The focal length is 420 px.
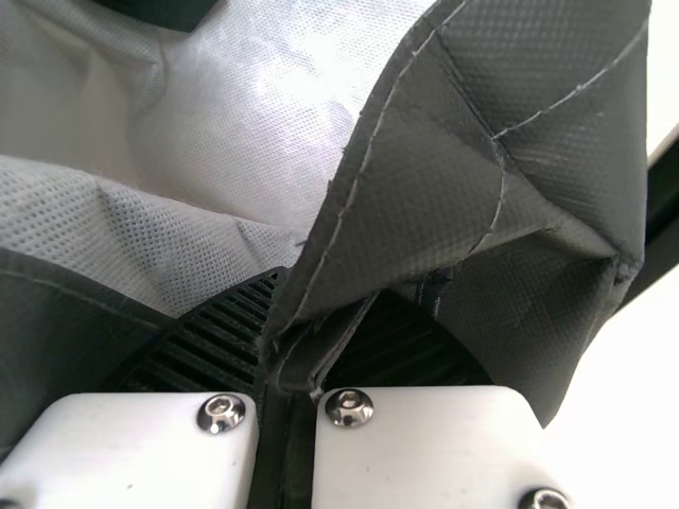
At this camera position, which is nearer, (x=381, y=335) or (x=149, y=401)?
(x=149, y=401)

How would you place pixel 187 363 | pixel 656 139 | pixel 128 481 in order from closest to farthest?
1. pixel 128 481
2. pixel 187 363
3. pixel 656 139

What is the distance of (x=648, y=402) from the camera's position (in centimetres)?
25.4

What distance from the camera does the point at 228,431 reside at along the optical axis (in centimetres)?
6.5

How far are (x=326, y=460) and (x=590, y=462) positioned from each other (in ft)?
1.112

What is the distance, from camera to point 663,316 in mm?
222

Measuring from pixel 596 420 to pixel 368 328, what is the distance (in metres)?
0.279

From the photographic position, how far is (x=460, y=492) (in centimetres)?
5.7

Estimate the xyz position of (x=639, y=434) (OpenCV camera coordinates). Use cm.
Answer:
(19.5, 11.8, 27.0)

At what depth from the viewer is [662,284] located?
21.4 centimetres

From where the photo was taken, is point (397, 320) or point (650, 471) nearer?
point (397, 320)

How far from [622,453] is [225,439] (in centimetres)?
32.8

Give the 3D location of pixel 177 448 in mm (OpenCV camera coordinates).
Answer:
(-24, 29, 62)

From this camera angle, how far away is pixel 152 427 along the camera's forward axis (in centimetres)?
6.4

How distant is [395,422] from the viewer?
66 mm

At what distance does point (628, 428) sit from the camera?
0.898 feet

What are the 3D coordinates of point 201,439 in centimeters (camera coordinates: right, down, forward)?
(-2.1, 2.8, 6.3)

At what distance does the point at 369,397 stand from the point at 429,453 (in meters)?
0.013

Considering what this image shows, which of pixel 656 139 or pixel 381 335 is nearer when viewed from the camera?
pixel 381 335

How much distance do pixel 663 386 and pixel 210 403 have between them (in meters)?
0.279

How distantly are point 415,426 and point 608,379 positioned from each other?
0.263 meters

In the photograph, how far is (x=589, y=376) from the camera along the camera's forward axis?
27.5 centimetres

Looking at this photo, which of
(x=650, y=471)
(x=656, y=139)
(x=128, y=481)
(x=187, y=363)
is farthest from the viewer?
(x=650, y=471)
